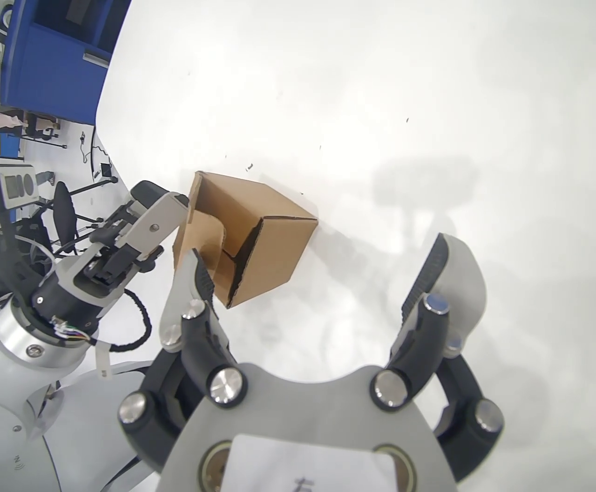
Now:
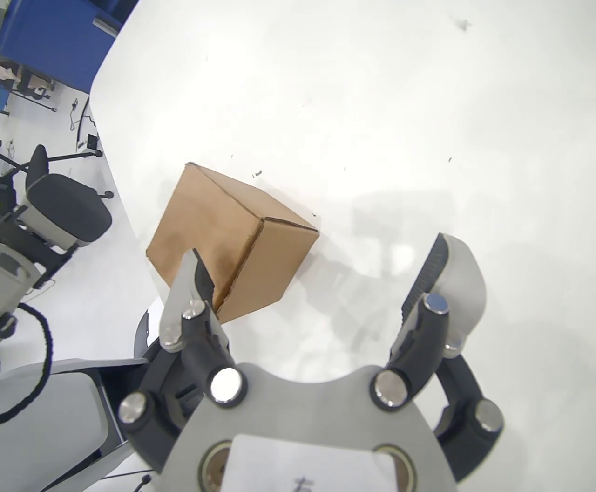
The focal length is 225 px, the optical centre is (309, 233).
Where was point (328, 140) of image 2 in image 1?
[309, 125]
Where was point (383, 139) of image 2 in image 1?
[357, 113]
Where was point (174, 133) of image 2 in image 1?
[177, 146]
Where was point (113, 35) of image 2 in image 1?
[104, 65]
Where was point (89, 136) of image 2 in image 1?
[102, 165]
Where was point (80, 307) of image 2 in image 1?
[124, 323]
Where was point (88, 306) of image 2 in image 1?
[131, 321]
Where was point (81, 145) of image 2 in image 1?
[97, 174]
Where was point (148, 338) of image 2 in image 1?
hidden
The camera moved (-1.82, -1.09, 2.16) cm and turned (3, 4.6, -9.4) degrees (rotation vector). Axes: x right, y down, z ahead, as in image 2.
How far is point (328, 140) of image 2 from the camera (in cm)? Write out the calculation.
Same point in image 1: (309, 125)
Lens distortion: small
Without the rotation = (309, 125) rotated by (-3, -4.6, 9.4) degrees = (308, 139)
Shift in x = 308 − 328 = -20 px
Pixels from centre = 308 − 309 = -1 px
Depth = (focal length × move right − pixels from centre × move ahead) / shift = (225 × (-1.82) − (-1) × 2.16) / (-20) = (-409.5 − (-2.16)) / (-20) = -407.34 / (-20) = 20.4 cm
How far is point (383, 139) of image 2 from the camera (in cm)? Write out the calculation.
Same point in image 1: (357, 113)
Lens distortion: small
Without the rotation = (357, 113) rotated by (-3, -4.6, 9.4) degrees = (355, 137)
Shift in x = 355 − 383 = -28 px
Pixels from centre = 355 − 309 = 46 px
Depth = (focal length × move right − pixels from centre × move ahead) / shift = (225 × (-1.82) − 46 × 2.16) / (-28) = (-409.5 − 99.36) / (-28) = -508.86 / (-28) = 18.2 cm
